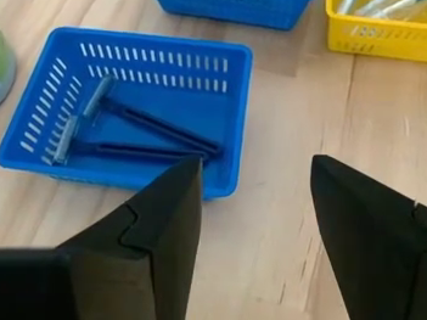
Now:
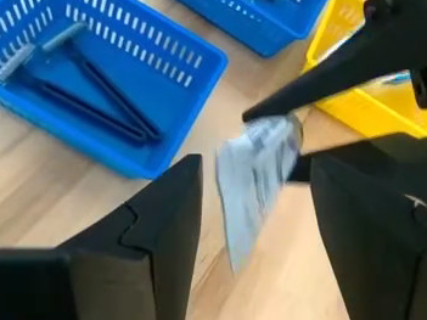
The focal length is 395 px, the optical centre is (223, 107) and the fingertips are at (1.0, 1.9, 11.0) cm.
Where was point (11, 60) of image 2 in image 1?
[62, 138]
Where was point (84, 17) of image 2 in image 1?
[107, 70]
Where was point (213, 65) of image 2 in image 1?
[240, 61]
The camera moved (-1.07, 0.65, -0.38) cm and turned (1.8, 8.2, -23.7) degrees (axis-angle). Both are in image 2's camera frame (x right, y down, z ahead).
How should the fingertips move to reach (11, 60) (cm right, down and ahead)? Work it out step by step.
Match in image 1: (62, 138)
Lens distortion: small
Corrected for the turn = (62, 138) rotated by (-1.8, -8.2, 23.7) degrees = (-8, 68)
Shift in x = -8 - 11 = -19 px
Pixels from centre = -8 - 223 = -231 px
Depth = (focal length × move right - pixels from centre × move ahead) / shift = (395 × (-1.07) - (-231) × (-0.38)) / (-19) = (-422.65 - 87.78) / (-19) = -510.43 / (-19) = 26.9 cm
Right of the camera ≈ -14.6 cm
Down from the camera ≈ -3.2 cm
Offset = (right, down, depth) - fingertips = (-14.6, -3.2, 26.9) - (1.0, 1.9, 11.0) = (-15.6, -5.1, 15.9) cm
Would closing now pinch that exact spot? no
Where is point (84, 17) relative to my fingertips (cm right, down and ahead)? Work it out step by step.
Match in image 1: (107, 70)
Lens distortion: small
Corrected for the turn = (107, 70) rotated by (-1.8, -8.2, 23.7) degrees = (69, 23)
Shift in x = 69 - 84 = -15 px
Pixels from centre = 69 - 223 = -154 px
Depth = (focal length × move right - pixels from centre × move ahead) / shift = (395 × (-1.07) - (-154) × (-0.38)) / (-15) = (-422.65 - 58.52) / (-15) = -481.17 / (-15) = 32.1 cm
Right of the camera = (x - centre x) × depth / focal length = (84 - 223) × 32.1 / 395 = -11.3 cm
Down from the camera = (y - centre y) × depth / focal length = (17 - 107) × 32.1 / 395 = -7.3 cm
Offset = (right, down, depth) - fingertips = (-11.3, -7.3, 32.1) - (1.0, 1.9, 11.0) = (-12.3, -9.2, 21.1) cm
Would closing now pinch that exact spot? no
